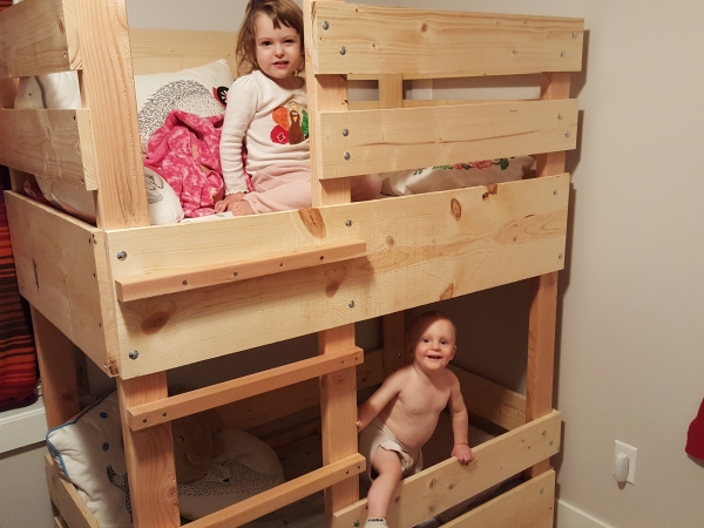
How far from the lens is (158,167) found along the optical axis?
1.44m

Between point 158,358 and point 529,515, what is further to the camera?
point 529,515

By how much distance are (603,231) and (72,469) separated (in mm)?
1395

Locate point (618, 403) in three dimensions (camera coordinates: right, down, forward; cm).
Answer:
(69, 36, 168)

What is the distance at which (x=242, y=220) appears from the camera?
1.09 m

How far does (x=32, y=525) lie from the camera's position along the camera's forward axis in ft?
5.69

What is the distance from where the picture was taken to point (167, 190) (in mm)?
1188

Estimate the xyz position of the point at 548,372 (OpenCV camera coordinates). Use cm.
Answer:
(51, 28, 171)

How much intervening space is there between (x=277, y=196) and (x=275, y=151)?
18 centimetres

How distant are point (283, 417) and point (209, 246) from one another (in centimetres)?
116

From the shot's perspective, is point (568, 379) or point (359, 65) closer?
point (359, 65)

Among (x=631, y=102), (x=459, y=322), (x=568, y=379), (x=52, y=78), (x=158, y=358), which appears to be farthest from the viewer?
(x=459, y=322)

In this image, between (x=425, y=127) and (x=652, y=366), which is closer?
(x=425, y=127)

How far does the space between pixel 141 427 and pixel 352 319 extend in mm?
424

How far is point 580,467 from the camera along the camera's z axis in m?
1.81

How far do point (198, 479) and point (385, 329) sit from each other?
0.88 metres

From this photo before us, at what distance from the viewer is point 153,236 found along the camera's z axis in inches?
40.1

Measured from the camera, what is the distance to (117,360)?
1.02m

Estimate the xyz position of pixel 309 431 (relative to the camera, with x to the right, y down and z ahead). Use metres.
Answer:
(-0.14, 0.54, 2.11)

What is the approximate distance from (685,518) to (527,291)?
70 cm

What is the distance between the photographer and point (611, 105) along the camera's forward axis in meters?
1.57

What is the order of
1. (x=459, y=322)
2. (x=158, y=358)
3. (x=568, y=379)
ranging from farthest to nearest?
(x=459, y=322) > (x=568, y=379) > (x=158, y=358)

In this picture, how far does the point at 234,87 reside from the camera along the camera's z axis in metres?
1.47
